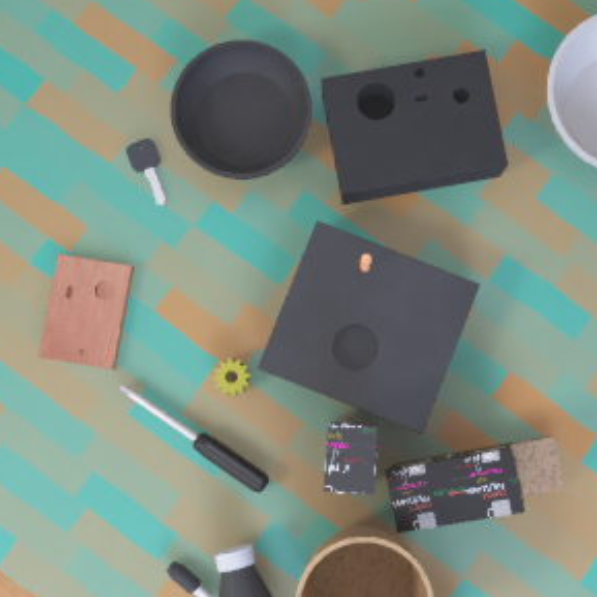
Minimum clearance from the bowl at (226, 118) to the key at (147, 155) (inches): 1.1
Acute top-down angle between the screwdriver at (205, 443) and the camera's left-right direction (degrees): 35
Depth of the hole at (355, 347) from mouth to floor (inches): 0.3
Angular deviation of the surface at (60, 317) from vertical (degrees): 90
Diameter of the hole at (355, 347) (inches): 1.4
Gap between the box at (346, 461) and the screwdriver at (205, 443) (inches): 1.8
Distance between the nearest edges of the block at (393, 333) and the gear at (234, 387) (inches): 0.3
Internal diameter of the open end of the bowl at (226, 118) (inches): 4.2
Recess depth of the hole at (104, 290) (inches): 0.2
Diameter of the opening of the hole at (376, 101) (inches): 1.2
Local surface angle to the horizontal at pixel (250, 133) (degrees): 0
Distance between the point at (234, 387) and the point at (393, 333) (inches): 5.3
